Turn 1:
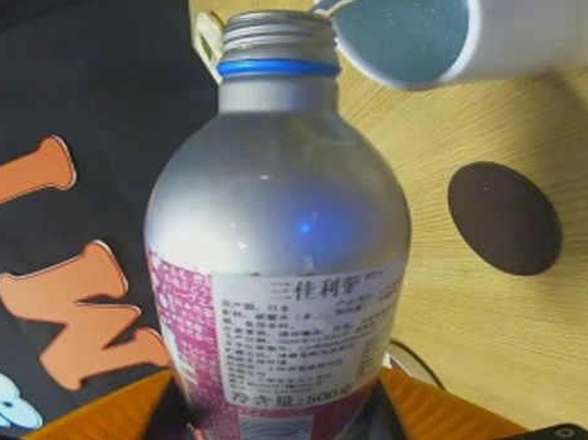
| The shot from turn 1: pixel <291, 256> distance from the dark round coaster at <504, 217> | 7 in. |
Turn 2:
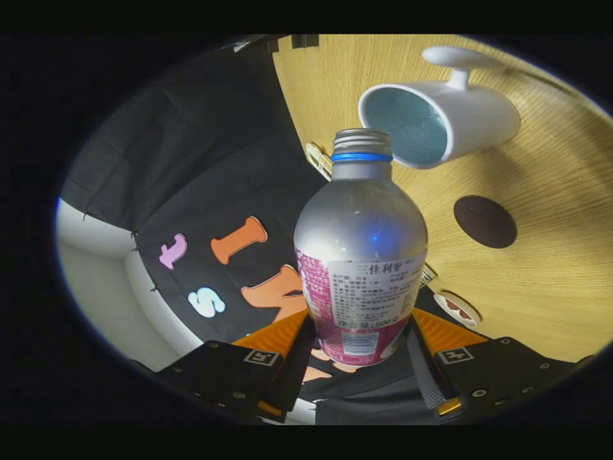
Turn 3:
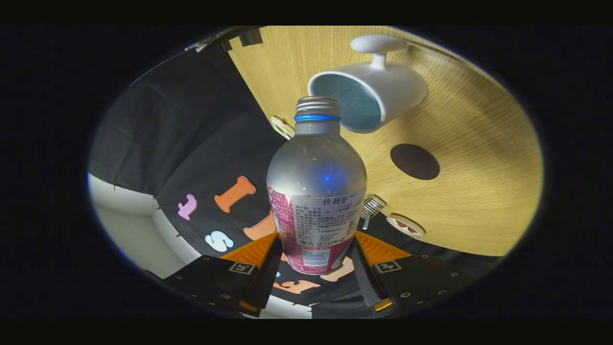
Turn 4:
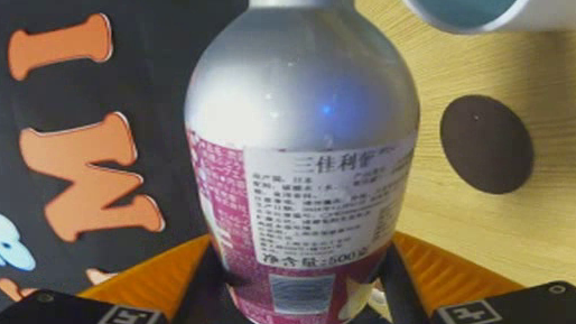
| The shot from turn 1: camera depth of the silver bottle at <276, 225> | 3 in. |
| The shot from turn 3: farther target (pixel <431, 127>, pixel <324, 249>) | Pixel <431, 127>. |
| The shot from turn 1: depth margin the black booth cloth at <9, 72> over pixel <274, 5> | 8 in. |
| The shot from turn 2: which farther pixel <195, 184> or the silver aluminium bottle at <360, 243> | Pixel <195, 184>. |
